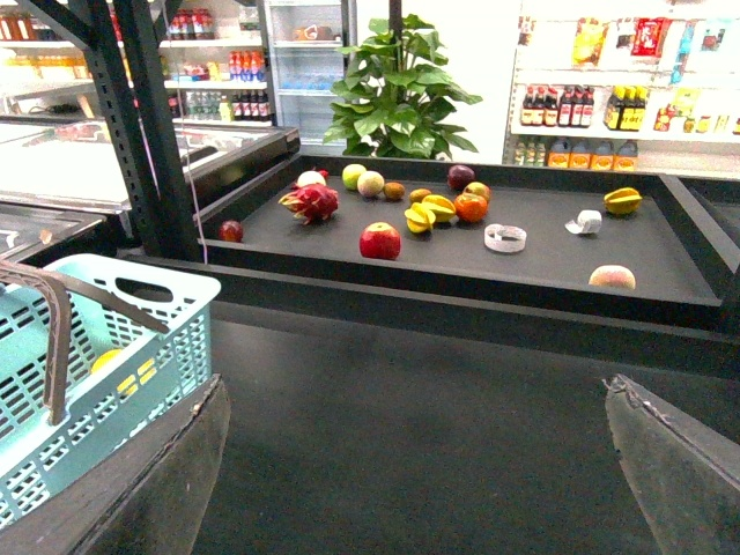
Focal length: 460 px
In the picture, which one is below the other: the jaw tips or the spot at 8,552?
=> The spot at 8,552.
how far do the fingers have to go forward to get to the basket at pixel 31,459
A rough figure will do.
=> Approx. 18 centimetres.
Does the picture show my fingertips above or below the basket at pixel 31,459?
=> Above.
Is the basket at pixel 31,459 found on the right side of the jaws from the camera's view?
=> No
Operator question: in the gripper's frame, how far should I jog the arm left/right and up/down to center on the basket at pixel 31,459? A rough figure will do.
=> 29 centimetres to the left / 24 centimetres down.
